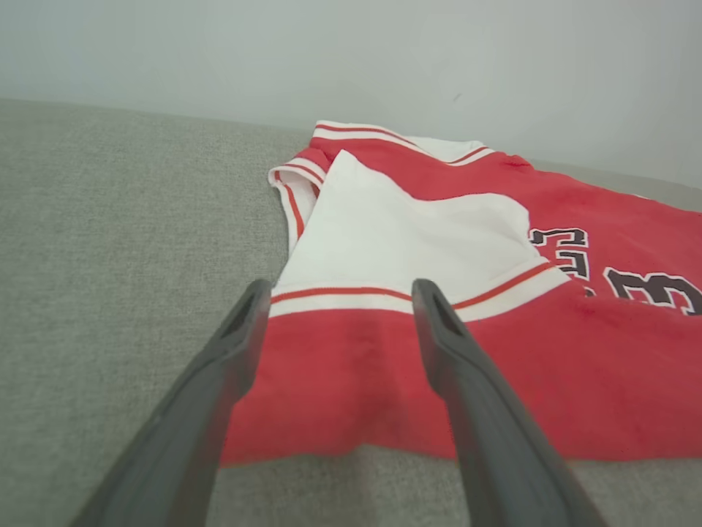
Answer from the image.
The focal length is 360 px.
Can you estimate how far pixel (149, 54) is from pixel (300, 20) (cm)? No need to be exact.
~15cm
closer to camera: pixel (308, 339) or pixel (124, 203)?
Pixel (308, 339)
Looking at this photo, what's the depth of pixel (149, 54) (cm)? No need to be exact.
~32cm
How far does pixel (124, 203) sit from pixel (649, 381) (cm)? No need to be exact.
~26cm
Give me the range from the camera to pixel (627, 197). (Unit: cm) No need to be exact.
~31cm
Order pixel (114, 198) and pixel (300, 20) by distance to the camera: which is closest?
Pixel (114, 198)
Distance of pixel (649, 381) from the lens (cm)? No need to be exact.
~17cm
